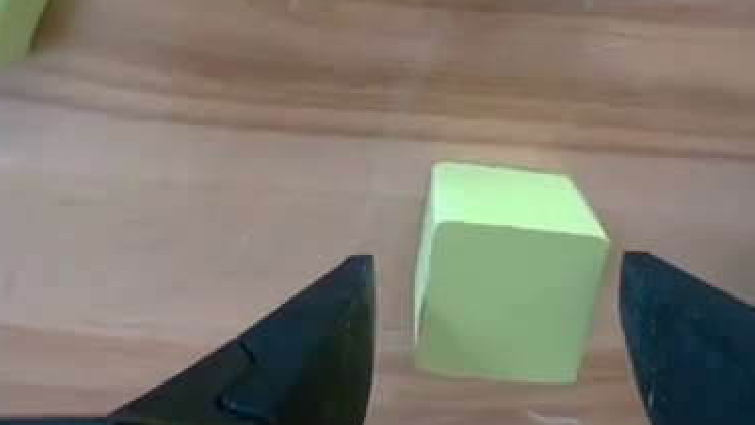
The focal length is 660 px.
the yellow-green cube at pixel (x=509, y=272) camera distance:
4.3 in
